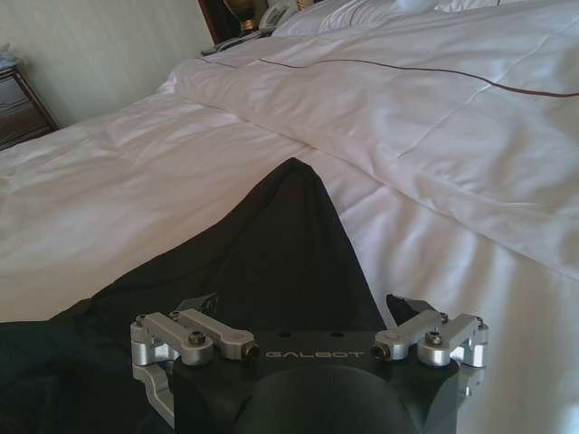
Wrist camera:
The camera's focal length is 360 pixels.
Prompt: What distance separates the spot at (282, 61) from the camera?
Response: Estimated at 35 inches.

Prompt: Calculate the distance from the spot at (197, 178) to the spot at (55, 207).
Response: Roughly 12 inches in a straight line.

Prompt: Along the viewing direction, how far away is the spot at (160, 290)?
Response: Roughly 14 inches.

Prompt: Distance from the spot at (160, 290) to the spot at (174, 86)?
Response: Looks like 53 inches.

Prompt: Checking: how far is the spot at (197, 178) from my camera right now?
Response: 23 inches from the camera.

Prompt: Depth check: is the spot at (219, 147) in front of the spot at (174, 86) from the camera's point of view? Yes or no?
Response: Yes.

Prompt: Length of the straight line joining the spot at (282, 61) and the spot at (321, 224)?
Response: Best guess: 27 inches.

